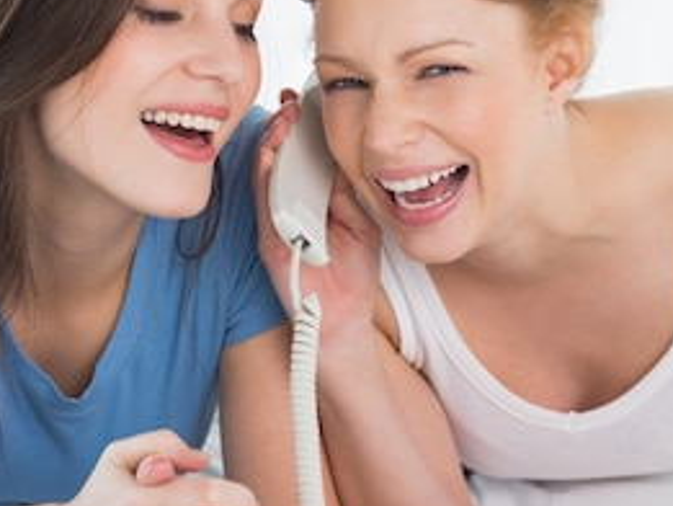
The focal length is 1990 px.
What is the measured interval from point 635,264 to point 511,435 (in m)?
0.20

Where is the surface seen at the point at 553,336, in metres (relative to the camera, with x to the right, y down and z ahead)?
(0.20, 0.08, 1.86)

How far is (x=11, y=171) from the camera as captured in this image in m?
1.67

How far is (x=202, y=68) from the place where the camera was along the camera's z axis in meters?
1.57

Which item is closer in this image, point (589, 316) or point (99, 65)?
point (99, 65)

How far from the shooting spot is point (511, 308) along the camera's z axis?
1860 mm

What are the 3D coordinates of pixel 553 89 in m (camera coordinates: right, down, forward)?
(0.19, -0.14, 1.71)

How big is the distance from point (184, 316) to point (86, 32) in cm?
32

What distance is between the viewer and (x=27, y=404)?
1.75m

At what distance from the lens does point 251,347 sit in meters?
1.76

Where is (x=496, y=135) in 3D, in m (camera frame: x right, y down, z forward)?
(0.13, -0.10, 1.63)

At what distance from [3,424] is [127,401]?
4.3 inches

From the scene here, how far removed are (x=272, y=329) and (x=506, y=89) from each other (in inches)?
12.3

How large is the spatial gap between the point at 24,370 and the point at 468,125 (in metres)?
0.44

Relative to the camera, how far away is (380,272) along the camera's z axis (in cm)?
181

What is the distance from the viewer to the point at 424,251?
1634 millimetres

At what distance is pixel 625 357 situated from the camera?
6.03 feet

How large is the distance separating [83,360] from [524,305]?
1.35 feet

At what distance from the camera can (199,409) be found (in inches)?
71.9
